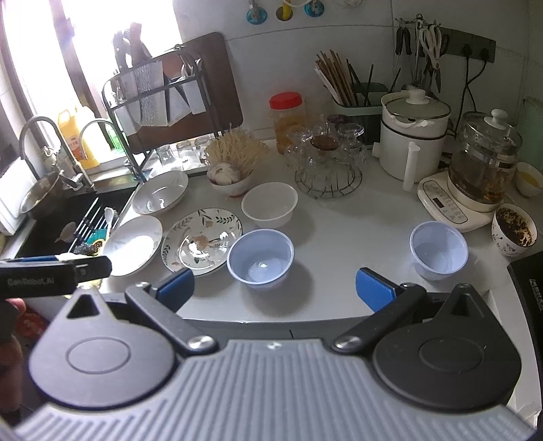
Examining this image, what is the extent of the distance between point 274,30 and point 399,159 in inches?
18.48

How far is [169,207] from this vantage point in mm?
600

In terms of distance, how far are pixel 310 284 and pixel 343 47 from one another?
610 mm

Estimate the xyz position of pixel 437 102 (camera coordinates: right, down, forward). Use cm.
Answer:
(37.5, -24.4, 45.7)

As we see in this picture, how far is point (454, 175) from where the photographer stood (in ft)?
1.421

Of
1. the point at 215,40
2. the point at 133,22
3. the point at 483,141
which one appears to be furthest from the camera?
the point at 215,40

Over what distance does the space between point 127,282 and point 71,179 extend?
0.591 metres

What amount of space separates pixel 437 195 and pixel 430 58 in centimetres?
35.4

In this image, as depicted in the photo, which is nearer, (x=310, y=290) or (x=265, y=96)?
(x=310, y=290)

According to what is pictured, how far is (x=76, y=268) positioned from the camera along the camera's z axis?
135 millimetres

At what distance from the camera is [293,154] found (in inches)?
21.94

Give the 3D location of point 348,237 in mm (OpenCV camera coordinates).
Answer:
(143, 57, 477)

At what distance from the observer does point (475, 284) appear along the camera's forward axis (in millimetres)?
338

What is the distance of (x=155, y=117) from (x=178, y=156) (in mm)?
176

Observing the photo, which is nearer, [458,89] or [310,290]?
[310,290]

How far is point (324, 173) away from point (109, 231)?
27.50 inches

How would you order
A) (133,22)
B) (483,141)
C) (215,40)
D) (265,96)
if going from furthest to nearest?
(265,96)
(215,40)
(133,22)
(483,141)

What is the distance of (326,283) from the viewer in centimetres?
41.4

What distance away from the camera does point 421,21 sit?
0.411m

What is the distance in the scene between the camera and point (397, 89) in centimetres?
60.0

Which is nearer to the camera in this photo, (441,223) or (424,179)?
(441,223)

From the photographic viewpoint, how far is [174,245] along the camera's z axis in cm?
51.6

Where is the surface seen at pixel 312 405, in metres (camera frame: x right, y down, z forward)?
(0.007, 0.037, 0.036)
